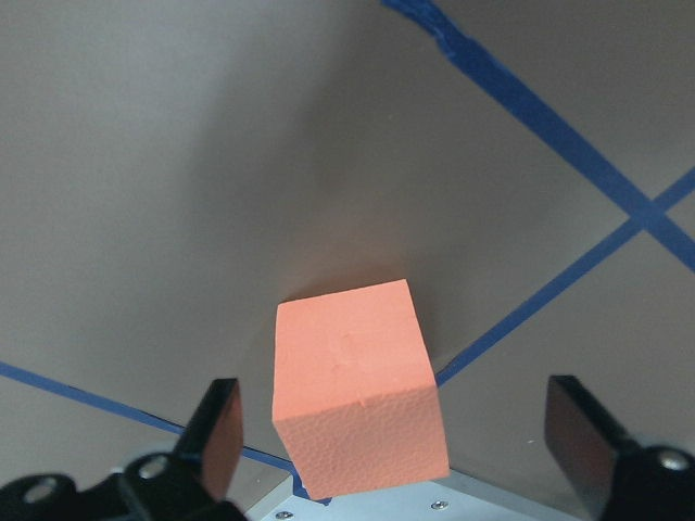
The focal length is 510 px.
(1) Is the orange cube to the gripper's left or to its right? Return JSON.
Solution: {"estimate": "left"}
(2) How far ahead of your fingertips is the orange cube, counting only the way the gripper faces? Report lengths in centimetres. Return JSON.
Solution: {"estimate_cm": 2.0}
